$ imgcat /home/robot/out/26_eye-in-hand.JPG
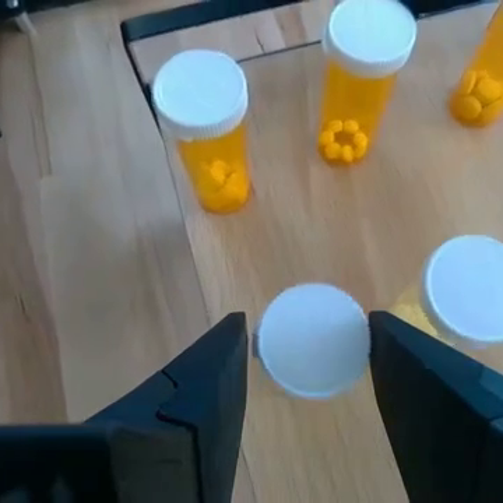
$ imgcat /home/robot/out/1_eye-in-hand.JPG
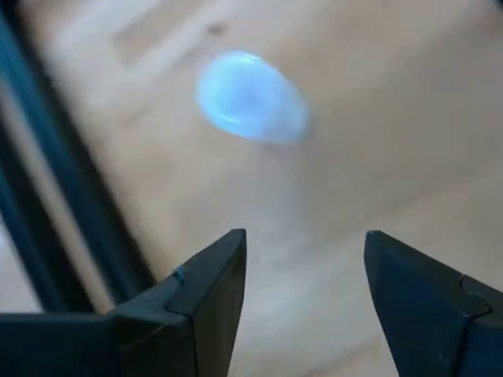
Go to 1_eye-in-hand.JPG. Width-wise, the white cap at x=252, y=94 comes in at 4 centimeters.
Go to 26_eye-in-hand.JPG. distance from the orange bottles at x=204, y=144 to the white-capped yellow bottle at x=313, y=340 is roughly 6 centimeters
